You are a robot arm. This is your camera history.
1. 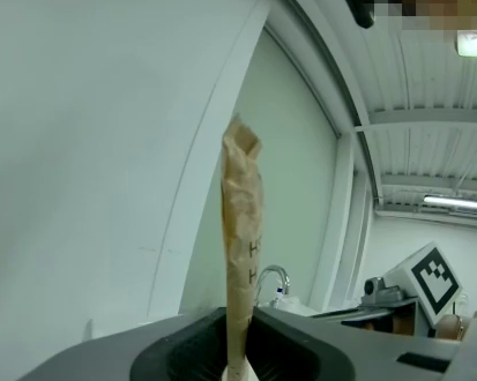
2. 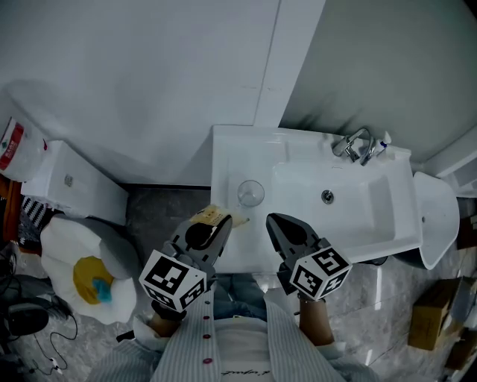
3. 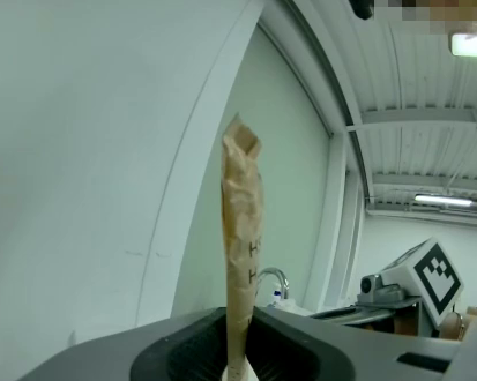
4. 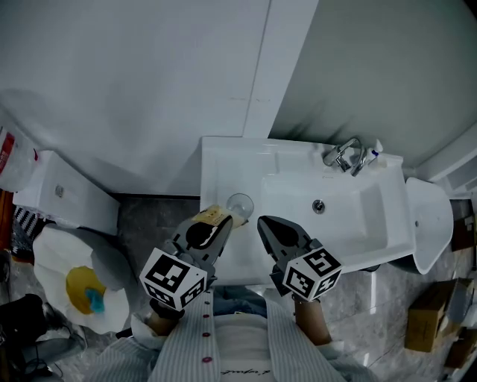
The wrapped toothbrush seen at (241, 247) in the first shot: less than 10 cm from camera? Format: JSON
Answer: {"estimate": true}
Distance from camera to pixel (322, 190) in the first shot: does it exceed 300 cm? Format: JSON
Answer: {"estimate": false}
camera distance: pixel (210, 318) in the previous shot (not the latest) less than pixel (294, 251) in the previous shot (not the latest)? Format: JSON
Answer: {"estimate": true}
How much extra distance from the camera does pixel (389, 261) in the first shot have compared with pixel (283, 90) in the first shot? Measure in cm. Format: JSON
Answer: {"estimate_cm": 181}
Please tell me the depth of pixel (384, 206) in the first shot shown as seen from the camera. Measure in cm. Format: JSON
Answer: {"estimate_cm": 336}
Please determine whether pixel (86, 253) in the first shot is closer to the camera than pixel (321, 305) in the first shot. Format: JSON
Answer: {"estimate": true}
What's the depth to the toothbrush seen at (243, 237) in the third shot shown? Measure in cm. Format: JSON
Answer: {"estimate_cm": 8}
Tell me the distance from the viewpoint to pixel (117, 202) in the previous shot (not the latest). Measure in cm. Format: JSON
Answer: {"estimate_cm": 32}
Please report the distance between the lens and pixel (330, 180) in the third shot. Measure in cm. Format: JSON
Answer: {"estimate_cm": 174}
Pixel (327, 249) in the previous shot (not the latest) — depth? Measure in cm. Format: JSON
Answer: {"estimate_cm": 149}
